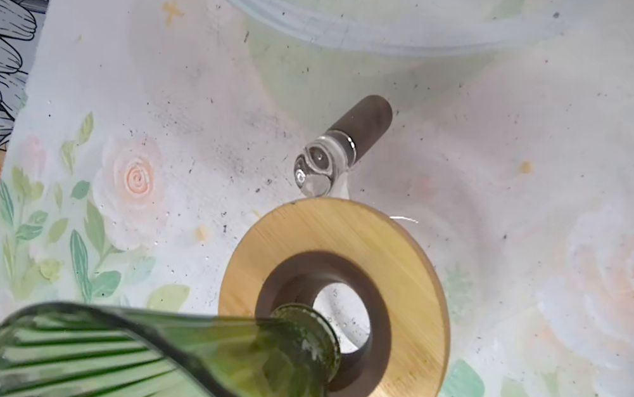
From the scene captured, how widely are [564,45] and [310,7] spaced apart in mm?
166

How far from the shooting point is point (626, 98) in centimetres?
22.7

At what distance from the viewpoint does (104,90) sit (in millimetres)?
404

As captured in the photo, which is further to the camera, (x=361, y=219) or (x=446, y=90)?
(x=446, y=90)

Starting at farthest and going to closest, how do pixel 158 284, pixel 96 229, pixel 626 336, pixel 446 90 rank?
pixel 96 229 > pixel 158 284 > pixel 446 90 > pixel 626 336

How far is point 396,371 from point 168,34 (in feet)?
1.07

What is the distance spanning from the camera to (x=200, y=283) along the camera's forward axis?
350mm

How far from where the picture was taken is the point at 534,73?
0.25m

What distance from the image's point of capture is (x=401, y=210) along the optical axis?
278mm

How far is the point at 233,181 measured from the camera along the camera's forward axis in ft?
1.11

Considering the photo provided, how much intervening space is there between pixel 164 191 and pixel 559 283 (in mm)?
304

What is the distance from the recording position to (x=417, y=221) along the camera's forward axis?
0.27 m

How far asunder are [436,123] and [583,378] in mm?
163

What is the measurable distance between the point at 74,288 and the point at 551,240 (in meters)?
0.42

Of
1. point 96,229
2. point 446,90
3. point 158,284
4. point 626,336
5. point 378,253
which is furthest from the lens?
point 96,229

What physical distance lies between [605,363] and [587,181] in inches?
3.72

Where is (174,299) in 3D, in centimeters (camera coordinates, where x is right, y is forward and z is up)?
(-12.1, 36.1, -8.2)

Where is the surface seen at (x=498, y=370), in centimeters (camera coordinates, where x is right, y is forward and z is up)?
(11.0, 24.7, -9.8)

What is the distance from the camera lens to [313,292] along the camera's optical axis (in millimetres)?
178

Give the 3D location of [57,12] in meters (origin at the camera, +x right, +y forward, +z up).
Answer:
(-0.248, 0.434, 0.164)

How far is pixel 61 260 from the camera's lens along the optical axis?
427mm

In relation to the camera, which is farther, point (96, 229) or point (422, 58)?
point (96, 229)
